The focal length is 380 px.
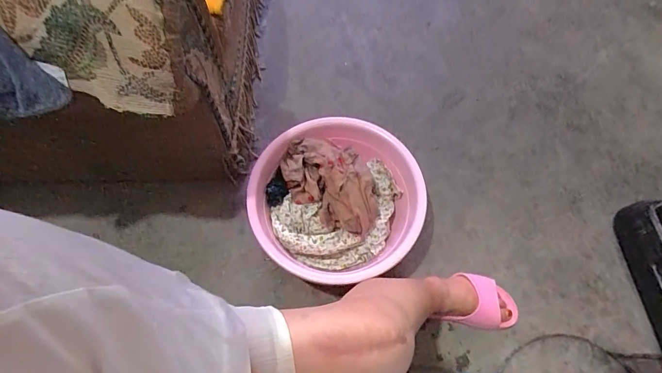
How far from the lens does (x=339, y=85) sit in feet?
3.37

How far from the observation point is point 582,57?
1.09 metres

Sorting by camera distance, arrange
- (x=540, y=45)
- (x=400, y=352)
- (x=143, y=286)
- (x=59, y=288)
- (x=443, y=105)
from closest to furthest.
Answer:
(x=59, y=288) < (x=143, y=286) < (x=400, y=352) < (x=443, y=105) < (x=540, y=45)

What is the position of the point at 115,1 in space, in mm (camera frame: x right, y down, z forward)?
(-233, -200, 410)

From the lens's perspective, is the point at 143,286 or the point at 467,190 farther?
the point at 467,190

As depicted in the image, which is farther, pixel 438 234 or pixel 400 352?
pixel 438 234

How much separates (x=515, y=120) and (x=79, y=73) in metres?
0.94

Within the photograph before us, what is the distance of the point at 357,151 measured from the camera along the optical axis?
798 millimetres

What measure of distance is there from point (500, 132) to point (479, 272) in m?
0.36

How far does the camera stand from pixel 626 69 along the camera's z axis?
106.9cm

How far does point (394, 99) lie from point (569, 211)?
50.1 cm

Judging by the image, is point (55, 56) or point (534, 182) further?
point (534, 182)

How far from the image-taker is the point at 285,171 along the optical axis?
771 millimetres

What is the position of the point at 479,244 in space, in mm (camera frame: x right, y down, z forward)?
(336, 130, 857)

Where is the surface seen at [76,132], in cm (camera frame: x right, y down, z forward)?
(-34.1, -7.2, 50.6)

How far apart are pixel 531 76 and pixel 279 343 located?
1.02 m

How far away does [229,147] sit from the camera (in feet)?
2.55

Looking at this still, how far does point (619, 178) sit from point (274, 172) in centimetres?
82.1

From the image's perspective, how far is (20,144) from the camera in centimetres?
52.6

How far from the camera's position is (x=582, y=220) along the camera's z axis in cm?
87.0

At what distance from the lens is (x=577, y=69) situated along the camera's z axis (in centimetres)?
107.2

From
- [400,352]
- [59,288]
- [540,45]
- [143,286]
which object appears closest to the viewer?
[59,288]

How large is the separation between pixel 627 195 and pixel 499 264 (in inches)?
14.48
